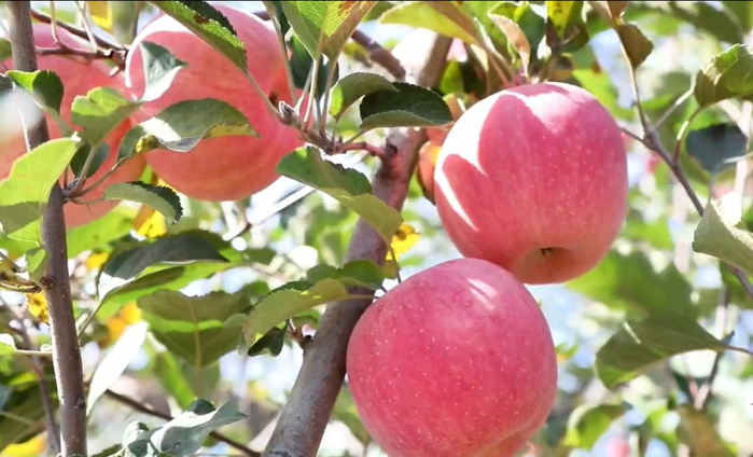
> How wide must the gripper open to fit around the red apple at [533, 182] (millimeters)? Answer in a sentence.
Side to side, the width of the red apple at [533, 182] is about 83 mm.
